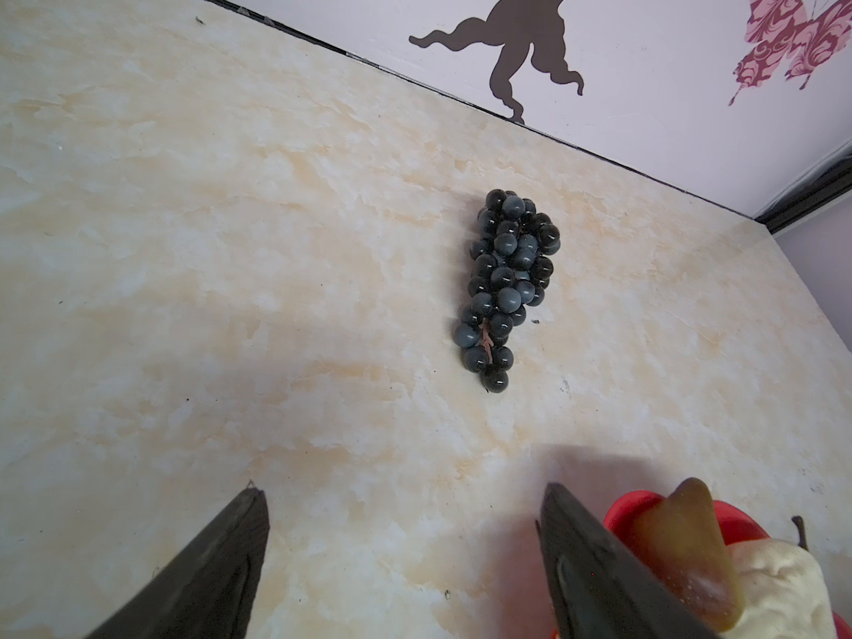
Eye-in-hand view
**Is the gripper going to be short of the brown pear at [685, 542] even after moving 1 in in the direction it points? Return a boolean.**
True

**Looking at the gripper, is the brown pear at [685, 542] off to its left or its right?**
Right

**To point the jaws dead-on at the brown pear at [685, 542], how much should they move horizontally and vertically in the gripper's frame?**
Right 5.9 in; down 4.0 in

